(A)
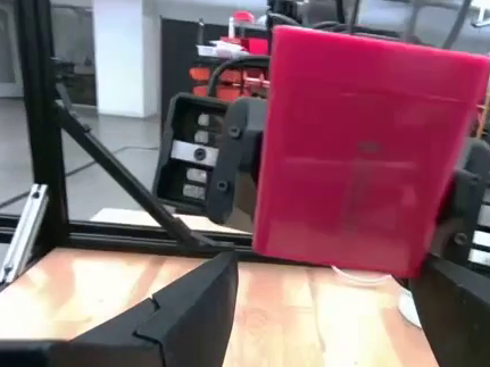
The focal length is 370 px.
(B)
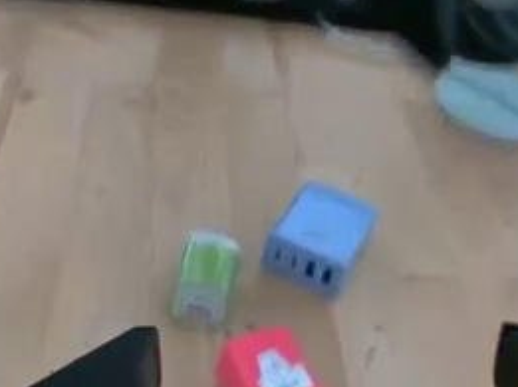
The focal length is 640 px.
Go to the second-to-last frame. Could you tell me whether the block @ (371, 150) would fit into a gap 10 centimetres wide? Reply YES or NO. YES
